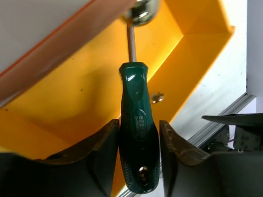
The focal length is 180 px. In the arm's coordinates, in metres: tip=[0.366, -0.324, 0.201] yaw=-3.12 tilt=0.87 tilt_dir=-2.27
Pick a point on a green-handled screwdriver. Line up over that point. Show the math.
Green-handled screwdriver: pixel (135, 92)
Spot straight below the gripper: (139, 123)
Error right in the image: about -0.009 m
Error up in the image: about 0.029 m
Image right, in the arm's axes = (cos(yaw), sin(yaw)) = (cos(-3.12), sin(-3.12)) = (-1.000, -0.022)
Image up, in the arm's axes = (-sin(yaw), cos(yaw)) = (0.022, -1.000)
Move = error right * image right + error up * image up = -0.009 * (-1.000, -0.022) + 0.029 * (0.022, -1.000) = (0.010, -0.029) m
Target = tip + move = (0.366, -0.324) + (0.010, -0.029) = (0.376, -0.353) m
Distance to move = sqrt(0.010^2 + (-0.029)^2) = 0.031 m
Lined up before the move (within 0.02 m)? 0.031 >= 0.02, so no
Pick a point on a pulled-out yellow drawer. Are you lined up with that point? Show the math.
Pulled-out yellow drawer: pixel (79, 96)
Spot straight below the gripper: (139, 123)
Error right in the image: about -0.019 m
Error up in the image: about 0.009 m
Image right, in the arm's axes = (cos(yaw), sin(yaw)) = (cos(-3.12), sin(-3.12)) = (-1.000, -0.022)
Image up, in the arm's axes = (-sin(yaw), cos(yaw)) = (0.022, -1.000)
Move = error right * image right + error up * image up = -0.019 * (-1.000, -0.022) + 0.009 * (0.022, -1.000) = (0.019, -0.009) m
Target = tip + move = (0.366, -0.324) + (0.019, -0.009) = (0.385, -0.333) m
Distance to move = sqrt(0.019^2 + (-0.009)^2) = 0.021 m
Lined up (within 0.02 m)? 0.021 >= 0.02, so no
